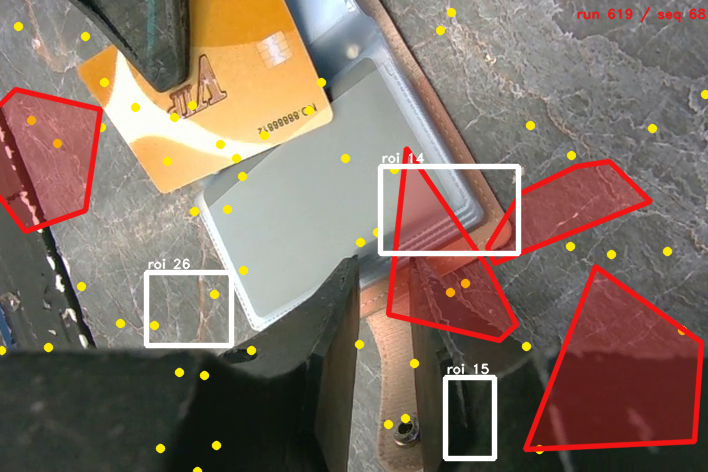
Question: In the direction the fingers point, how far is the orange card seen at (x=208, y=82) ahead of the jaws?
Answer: 5 cm from the fingertips.

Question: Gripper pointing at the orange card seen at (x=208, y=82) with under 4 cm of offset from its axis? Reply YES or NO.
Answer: NO

